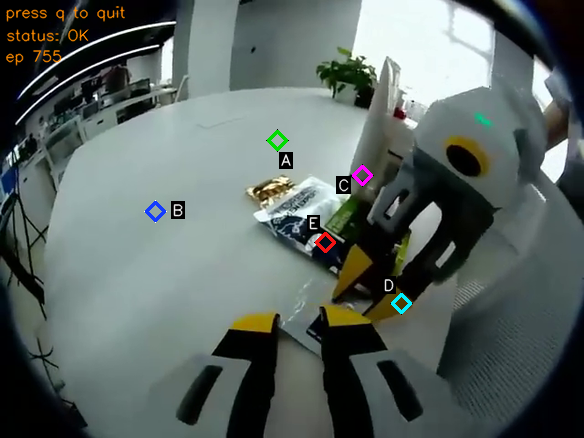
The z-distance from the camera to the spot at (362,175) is 0.224 m.
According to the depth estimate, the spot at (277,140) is 0.373 m from the camera.
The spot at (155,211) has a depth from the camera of 0.194 m.
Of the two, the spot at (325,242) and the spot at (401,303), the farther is the spot at (325,242).
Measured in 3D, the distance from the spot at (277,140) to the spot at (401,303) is 0.358 m.
